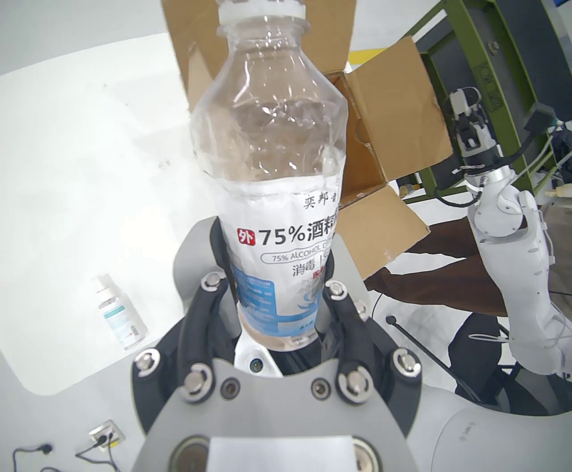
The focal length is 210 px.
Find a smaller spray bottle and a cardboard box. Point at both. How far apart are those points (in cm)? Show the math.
Smaller spray bottle: pixel (128, 326), depth ≈ 37.1 cm
Cardboard box: pixel (398, 135), depth ≈ 39.6 cm
Offset in the image plane ≈ 61.2 cm
Depth offset = 39.6 − 37.1 = 2.5 cm
Straight-line distance = √(offset in the image plane² + depth offset²) = √(61.2² + 2.5²) = 61.3 cm
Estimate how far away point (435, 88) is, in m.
1.02
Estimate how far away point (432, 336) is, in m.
1.54
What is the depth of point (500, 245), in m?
0.40
